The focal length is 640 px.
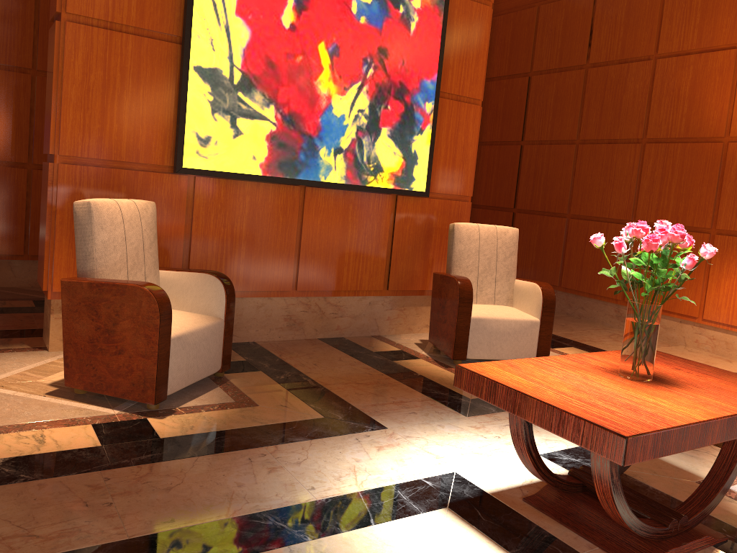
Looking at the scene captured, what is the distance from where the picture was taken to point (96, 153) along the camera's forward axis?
377 cm

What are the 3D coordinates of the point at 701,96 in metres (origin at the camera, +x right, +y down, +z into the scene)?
(2.99, -1.39, 5.72)

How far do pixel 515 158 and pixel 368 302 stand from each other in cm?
350

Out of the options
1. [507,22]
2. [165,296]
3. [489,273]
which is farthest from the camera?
[507,22]

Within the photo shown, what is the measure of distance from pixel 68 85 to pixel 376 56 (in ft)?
6.83

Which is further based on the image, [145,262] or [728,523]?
[145,262]

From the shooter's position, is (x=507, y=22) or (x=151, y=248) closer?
(x=151, y=248)

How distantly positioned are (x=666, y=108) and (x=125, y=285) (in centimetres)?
519

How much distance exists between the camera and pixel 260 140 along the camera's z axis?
4.24 metres

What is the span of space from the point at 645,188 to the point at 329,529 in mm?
5153

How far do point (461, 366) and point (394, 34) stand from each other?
3.11 meters

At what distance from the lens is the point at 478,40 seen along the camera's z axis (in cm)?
519

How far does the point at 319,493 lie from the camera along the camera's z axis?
2375 millimetres

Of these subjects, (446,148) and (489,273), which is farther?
(446,148)

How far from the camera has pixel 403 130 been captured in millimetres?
4842

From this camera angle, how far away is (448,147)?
5171 millimetres

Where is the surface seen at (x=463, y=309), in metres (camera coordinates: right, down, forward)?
(0.65, 0.40, 4.33)

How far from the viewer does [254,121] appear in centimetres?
420

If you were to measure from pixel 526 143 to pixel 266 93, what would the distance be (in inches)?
164

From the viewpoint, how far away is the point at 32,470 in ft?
7.68

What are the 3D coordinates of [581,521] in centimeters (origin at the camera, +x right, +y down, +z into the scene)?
(78, 98, 232)

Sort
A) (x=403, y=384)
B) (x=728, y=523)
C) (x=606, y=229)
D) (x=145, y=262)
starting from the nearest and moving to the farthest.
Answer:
(x=728, y=523), (x=145, y=262), (x=403, y=384), (x=606, y=229)

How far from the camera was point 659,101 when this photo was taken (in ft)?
19.9
